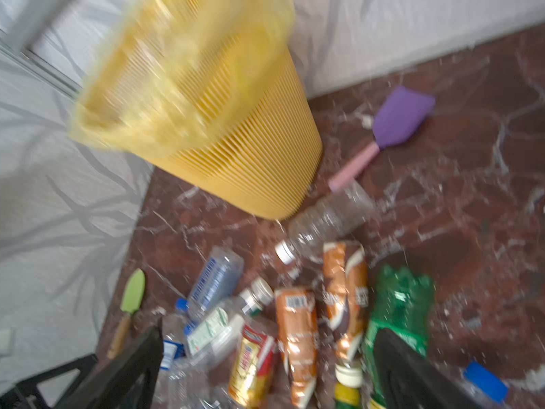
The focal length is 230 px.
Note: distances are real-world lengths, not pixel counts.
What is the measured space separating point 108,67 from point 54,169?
444mm

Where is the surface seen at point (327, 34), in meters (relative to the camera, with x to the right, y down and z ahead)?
(0.106, -0.309, 0.454)

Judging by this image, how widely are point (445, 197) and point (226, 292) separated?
0.38 m

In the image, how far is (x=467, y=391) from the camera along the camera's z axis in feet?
0.77

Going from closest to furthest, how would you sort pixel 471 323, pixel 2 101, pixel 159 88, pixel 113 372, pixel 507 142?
pixel 113 372 < pixel 159 88 < pixel 471 323 < pixel 507 142 < pixel 2 101

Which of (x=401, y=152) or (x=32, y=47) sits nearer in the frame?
(x=401, y=152)

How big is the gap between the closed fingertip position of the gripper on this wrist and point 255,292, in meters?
0.30

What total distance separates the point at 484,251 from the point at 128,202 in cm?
88.5

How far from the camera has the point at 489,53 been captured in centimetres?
37.8

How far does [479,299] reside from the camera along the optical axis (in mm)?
280

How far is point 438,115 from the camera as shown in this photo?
1.243 feet

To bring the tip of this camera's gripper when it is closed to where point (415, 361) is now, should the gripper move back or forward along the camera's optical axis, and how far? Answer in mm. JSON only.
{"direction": "back", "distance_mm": 21}

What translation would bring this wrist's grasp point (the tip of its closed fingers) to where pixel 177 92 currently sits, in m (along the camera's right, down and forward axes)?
(-0.074, -0.137, 0.093)

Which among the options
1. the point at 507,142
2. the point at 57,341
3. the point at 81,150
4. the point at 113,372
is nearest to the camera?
the point at 113,372

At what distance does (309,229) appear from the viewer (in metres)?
0.35

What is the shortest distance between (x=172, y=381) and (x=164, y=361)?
0.04m

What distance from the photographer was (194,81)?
194mm

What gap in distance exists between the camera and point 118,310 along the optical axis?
589mm

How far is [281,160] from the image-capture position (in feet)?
1.15

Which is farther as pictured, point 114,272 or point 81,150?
point 114,272

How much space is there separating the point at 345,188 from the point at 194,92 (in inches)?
9.35

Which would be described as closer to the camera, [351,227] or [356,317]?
[356,317]

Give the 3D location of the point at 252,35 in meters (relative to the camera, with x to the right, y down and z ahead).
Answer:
(-0.019, -0.154, 0.224)

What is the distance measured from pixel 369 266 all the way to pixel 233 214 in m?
0.30

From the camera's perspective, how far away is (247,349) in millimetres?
328

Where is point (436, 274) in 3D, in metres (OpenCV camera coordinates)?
(0.214, 0.086, 0.308)

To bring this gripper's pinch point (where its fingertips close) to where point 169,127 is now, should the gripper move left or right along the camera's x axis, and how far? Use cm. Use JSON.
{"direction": "left", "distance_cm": 8.7}
